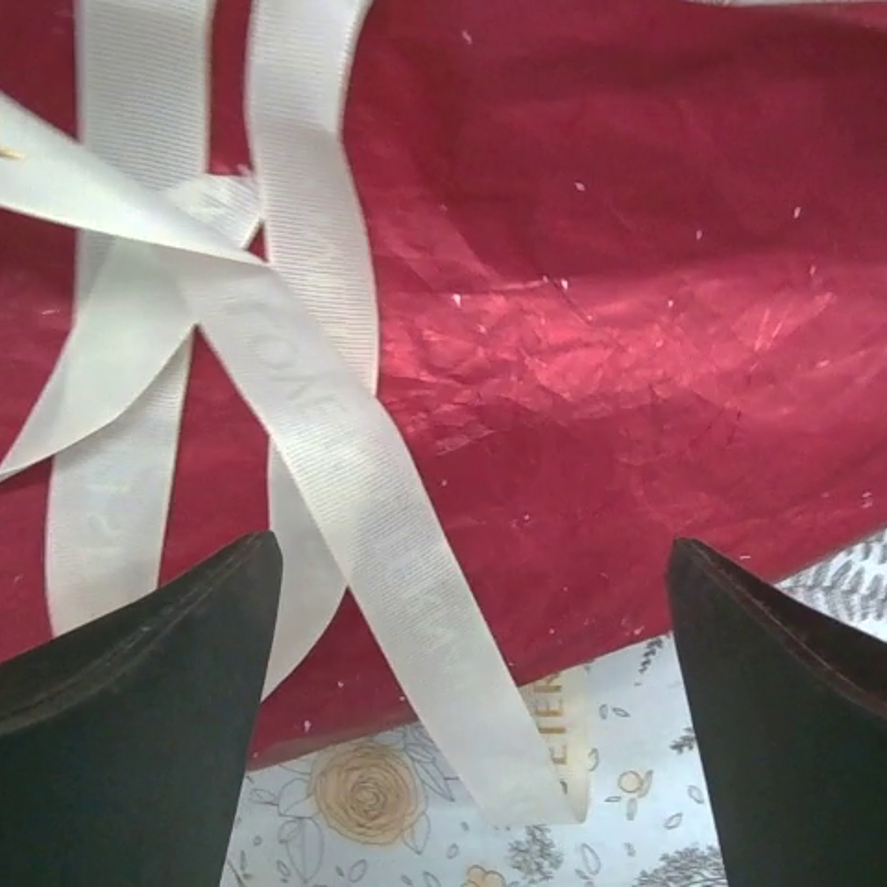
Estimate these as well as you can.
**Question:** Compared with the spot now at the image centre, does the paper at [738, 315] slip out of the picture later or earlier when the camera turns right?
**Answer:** later

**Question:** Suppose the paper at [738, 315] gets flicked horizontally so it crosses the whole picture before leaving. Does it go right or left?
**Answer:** left

